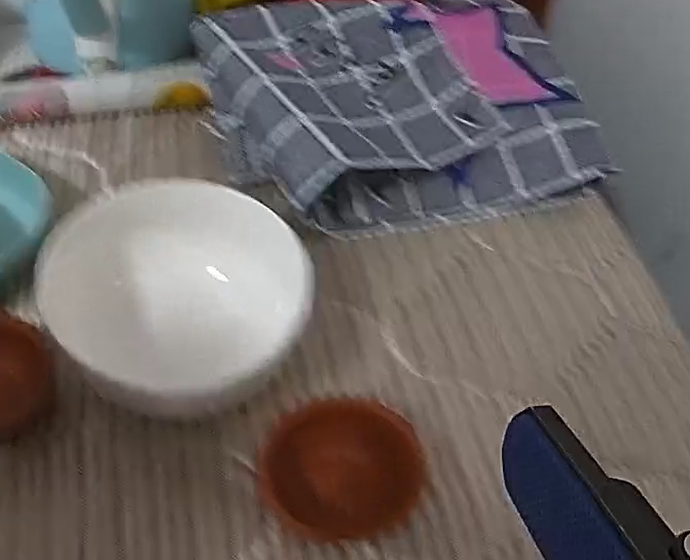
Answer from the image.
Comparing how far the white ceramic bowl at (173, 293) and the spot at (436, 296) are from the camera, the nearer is the white ceramic bowl at (173, 293).
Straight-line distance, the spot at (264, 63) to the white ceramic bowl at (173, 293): 17.0 cm.
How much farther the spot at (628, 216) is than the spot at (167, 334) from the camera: 27.4 cm.
